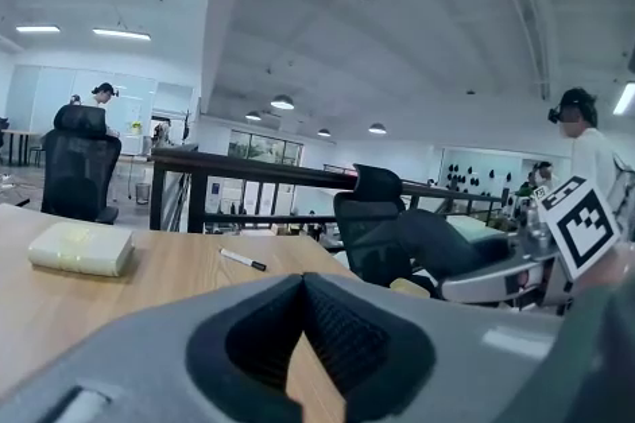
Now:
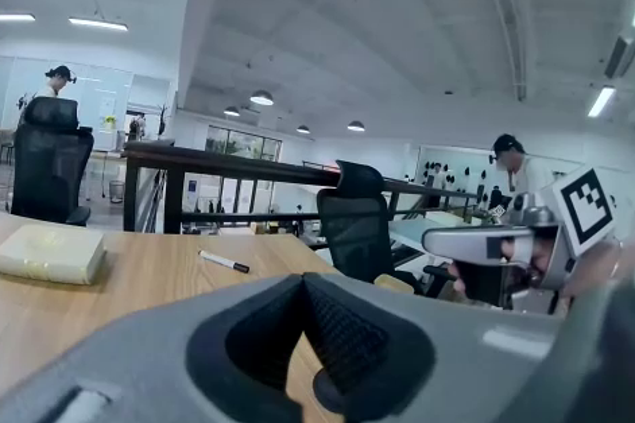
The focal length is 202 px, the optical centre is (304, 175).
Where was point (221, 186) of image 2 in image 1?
[244, 189]
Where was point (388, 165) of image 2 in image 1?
[411, 167]
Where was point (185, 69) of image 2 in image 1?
[207, 75]
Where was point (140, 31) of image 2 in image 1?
[163, 40]
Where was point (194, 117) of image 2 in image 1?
[217, 122]
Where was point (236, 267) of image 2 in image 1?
[254, 265]
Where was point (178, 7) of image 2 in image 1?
[198, 16]
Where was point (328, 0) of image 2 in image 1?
[344, 4]
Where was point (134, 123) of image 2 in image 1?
[158, 128]
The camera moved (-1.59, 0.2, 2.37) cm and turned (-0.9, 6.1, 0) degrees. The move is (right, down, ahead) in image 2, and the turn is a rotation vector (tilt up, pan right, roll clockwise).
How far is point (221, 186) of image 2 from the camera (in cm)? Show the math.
Same point in image 1: (244, 189)
Lens distortion: small
With the camera's turn undone = (244, 189) rotated by (0.9, -6.1, 0) degrees = (220, 186)
Shift in x = 220 - 221 = -1 px, too small to triangulate
Depth by eye ~ 623.9 cm
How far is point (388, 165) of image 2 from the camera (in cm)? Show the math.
Same point in image 1: (411, 167)
Lens distortion: too large to triangulate
Depth by eye ~ 607.9 cm
